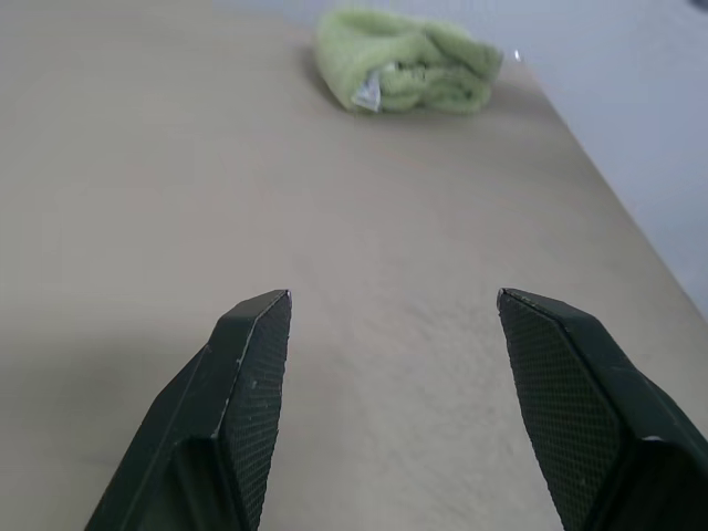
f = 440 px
**Compute the depth of point [550, 383] in camera coordinates. (in millimeters)**
77mm

**What is the true 3D distance from point [408, 403] to point [240, 314], in millimeters?**
134mm

**How far from the camera would you say point [300, 100] is, in millimeters?**
396mm

**between point [666, 430] and point [476, 264] which is further from camera**
Point [476, 264]

**Distance from point [300, 100] to point [476, 264], in millimeters?**
231mm

**Determine whether point [240, 314] is positioned farther from the camera than point [408, 403].**
No

